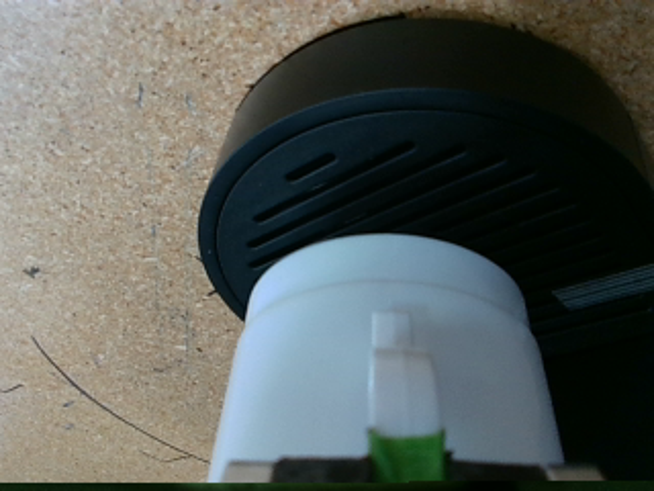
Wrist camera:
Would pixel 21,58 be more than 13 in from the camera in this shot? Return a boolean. false
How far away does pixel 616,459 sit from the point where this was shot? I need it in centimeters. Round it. It's 16 cm away.
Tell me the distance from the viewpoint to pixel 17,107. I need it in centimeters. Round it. It's roughly 18 cm from the lens.
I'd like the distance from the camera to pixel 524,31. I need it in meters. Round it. Roughly 0.14 m from the viewpoint.
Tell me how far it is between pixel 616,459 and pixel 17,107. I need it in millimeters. roughly 187 mm
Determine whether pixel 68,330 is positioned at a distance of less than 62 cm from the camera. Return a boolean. true
